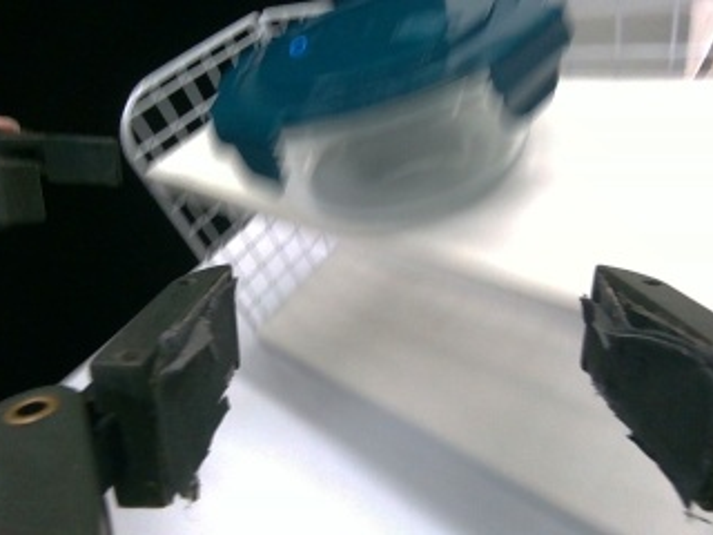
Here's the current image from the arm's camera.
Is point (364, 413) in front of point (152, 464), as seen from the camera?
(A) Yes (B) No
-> (B)
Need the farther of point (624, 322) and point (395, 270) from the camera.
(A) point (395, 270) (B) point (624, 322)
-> (A)
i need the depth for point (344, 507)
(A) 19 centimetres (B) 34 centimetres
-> (B)
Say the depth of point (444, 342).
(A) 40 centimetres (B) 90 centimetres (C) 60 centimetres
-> (A)
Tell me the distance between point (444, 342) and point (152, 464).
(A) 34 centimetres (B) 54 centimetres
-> (A)
